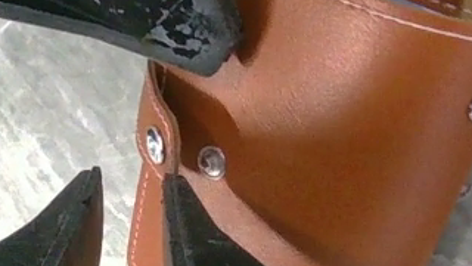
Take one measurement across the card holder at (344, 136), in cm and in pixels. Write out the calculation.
True size ≈ 7.8 cm
Edges: (143, 82), (456, 199)
Apparent size = √((456 - 143)² + (199 - 82)²) = 334 px
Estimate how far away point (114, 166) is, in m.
0.233
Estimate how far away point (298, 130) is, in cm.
13.8
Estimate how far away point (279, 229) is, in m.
0.148
